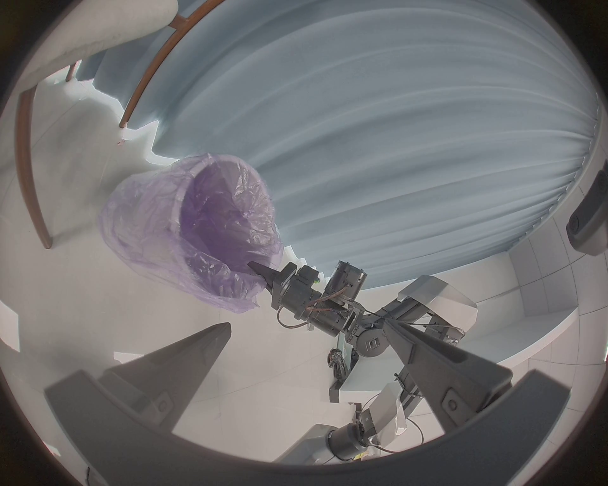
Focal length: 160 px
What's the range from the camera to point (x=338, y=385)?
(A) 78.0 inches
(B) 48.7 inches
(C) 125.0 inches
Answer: B
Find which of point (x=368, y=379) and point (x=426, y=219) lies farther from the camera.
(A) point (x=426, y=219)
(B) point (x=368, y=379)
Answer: B
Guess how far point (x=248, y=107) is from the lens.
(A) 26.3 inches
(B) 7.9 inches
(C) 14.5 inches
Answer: C
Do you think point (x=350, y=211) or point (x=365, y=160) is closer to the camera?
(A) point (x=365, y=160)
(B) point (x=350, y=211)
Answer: A
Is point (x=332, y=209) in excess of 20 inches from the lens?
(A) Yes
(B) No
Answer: A
